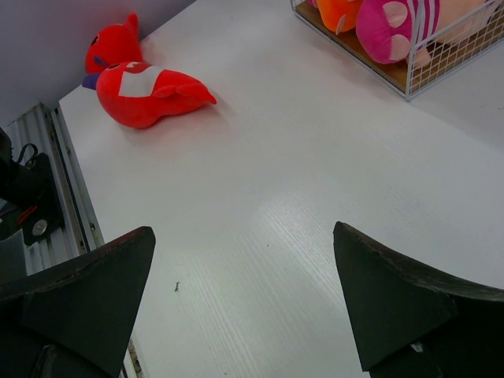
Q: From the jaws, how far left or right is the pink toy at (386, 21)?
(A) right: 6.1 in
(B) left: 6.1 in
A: A
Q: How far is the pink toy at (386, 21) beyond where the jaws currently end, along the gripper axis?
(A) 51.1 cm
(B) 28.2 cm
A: B
